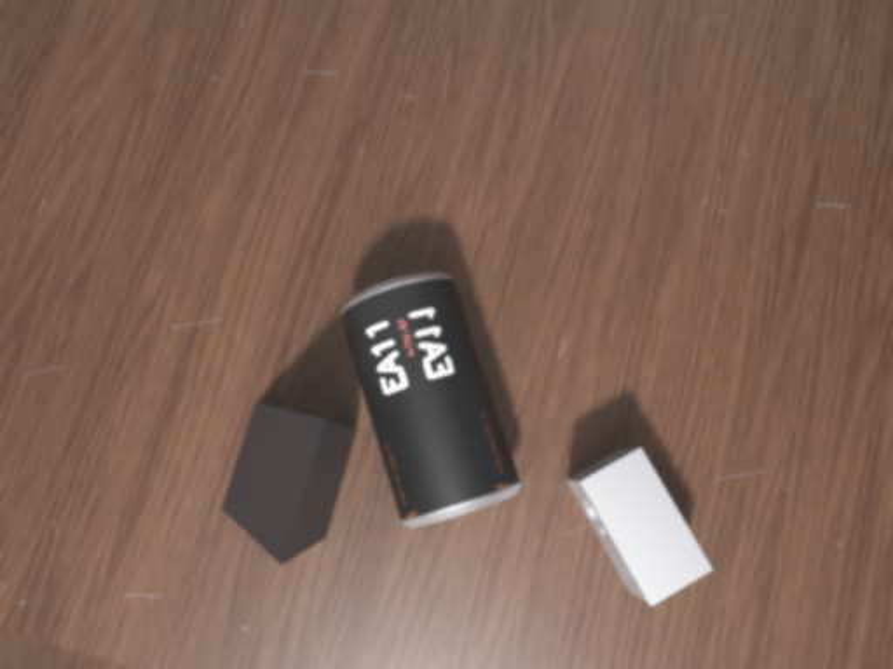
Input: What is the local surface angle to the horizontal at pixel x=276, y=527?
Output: 61°
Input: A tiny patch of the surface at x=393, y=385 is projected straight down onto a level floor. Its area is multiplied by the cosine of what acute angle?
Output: 28°
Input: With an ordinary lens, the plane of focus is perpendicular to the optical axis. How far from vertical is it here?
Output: 80°
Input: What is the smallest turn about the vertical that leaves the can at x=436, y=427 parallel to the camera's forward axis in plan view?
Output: 17°
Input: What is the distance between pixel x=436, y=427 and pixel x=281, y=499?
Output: 0.08 m
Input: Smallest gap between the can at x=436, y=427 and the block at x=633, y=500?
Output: 0.03 m
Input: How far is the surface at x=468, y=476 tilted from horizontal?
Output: 12°
